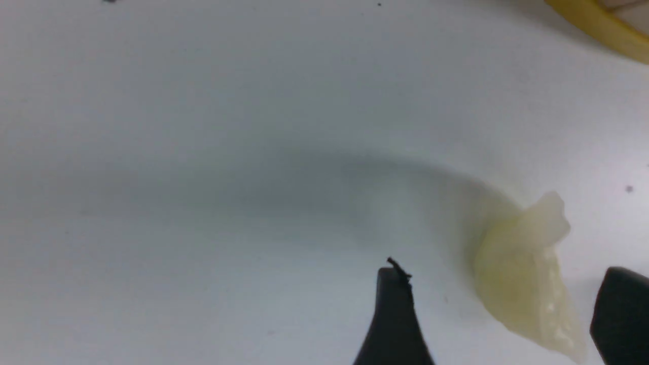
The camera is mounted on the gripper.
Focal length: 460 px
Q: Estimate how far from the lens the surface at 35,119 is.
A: I'd say 12.6 centimeters.
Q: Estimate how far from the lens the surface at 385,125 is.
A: I'd say 14.3 centimeters.
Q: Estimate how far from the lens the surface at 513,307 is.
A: I'd say 15.4 centimeters.
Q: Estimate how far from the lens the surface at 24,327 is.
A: I'd say 13.0 centimeters.
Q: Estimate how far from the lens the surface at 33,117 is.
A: I'd say 12.5 centimeters.
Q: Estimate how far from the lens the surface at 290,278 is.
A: I'd say 14.2 centimeters.
